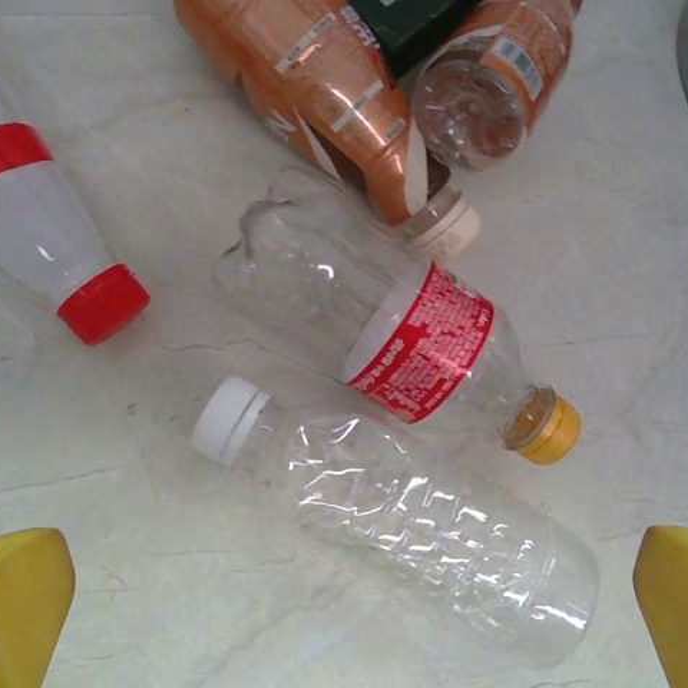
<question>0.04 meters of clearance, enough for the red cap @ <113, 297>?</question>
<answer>Yes.</answer>
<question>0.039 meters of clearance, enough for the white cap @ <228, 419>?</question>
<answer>Yes.</answer>
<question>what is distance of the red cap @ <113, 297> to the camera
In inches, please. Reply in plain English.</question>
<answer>From the lens, the red cap @ <113, 297> is about 7.9 inches away.</answer>
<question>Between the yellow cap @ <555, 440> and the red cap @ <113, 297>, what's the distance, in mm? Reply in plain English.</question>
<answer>The distance of the yellow cap @ <555, 440> from the red cap @ <113, 297> is about 179 millimeters.</answer>
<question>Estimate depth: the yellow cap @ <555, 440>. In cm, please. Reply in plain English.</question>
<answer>The z-distance from the camera to the yellow cap @ <555, 440> is 22.8 centimeters.</answer>
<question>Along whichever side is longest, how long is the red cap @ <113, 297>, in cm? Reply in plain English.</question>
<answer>At its longest, the red cap @ <113, 297> measures roughly 2.8 centimeters.</answer>
